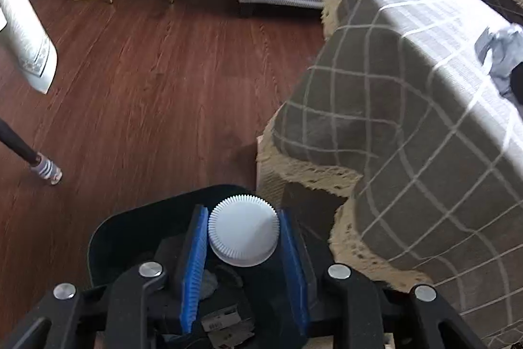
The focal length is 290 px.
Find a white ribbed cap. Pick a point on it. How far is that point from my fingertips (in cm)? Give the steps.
Where the fingertips would meet: pixel (242, 217), depth ≈ 13.1 cm
White ribbed cap: pixel (243, 230), depth ≈ 11.9 cm
Ahead = object depth - fingertip depth = 11.9 - 13.1 = -1.2 cm
Right of the fingertips ≈ 0.0 cm
Down from the fingertips ≈ 0.3 cm
Distance = √(ahead² + right² + down²) = √((-1.2)² + 0.0² + 0.3²) = 1.2 cm
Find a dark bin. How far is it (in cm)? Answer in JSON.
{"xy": [131, 230], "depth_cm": 34.4}
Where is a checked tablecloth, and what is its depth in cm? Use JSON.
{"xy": [426, 130], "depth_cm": 15.7}
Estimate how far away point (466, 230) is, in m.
0.14
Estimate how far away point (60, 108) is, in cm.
75.1
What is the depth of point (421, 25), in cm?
19.1
